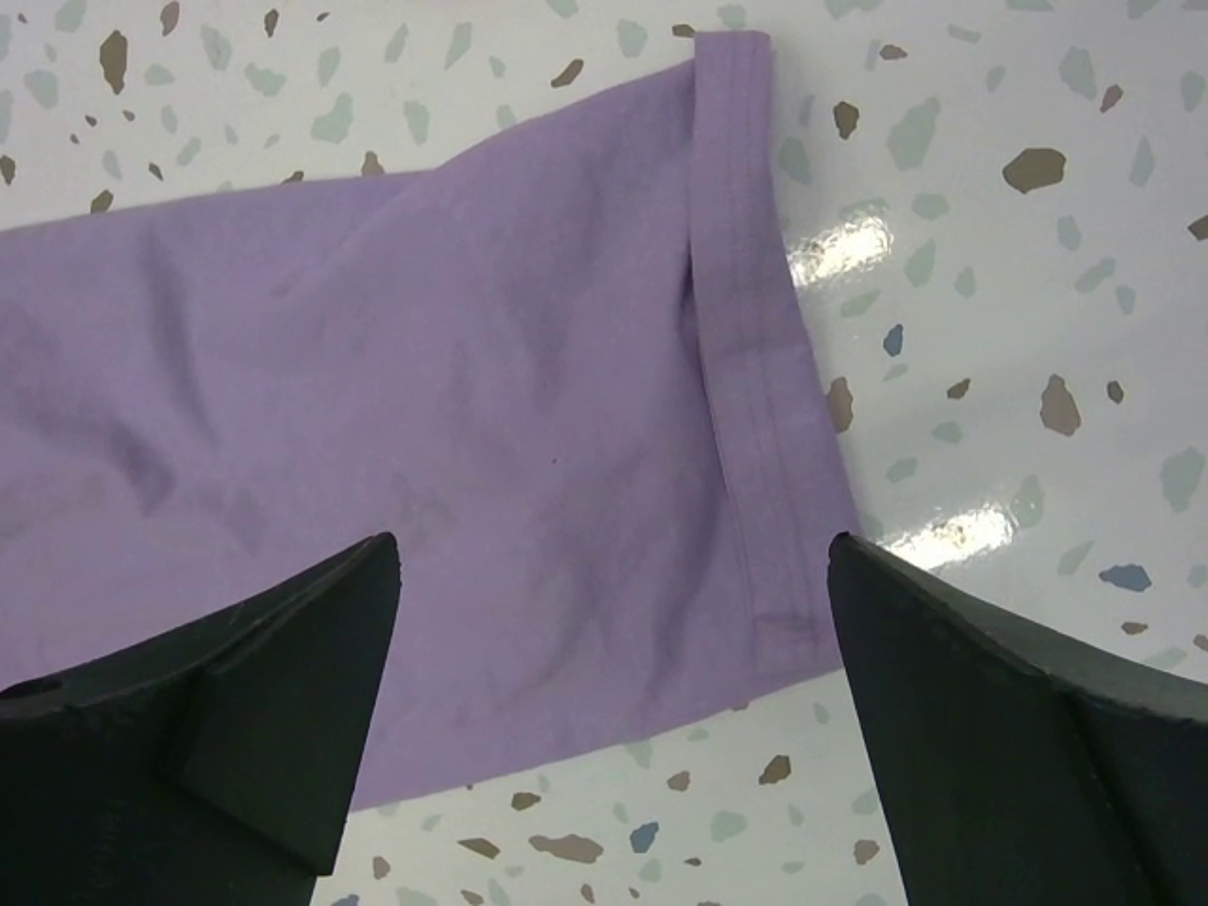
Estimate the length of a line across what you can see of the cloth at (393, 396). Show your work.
Actual size ≈ 25.2 cm
Endpoints: (336, 181), (494, 774)
Size in pixels = √((494 − 336)² + (774 − 181)²) = 614 px
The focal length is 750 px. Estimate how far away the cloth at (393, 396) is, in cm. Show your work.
Distance = focal length × actual size / size in pixels = 750 × 25.2 / 614 = 30.8 cm
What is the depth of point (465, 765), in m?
0.312
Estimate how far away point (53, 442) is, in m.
0.340
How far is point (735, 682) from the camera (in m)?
0.285
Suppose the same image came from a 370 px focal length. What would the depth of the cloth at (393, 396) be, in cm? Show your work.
Distance = focal length × actual size / size in pixels = 370 × 25.2 / 614 = 15.2 cm
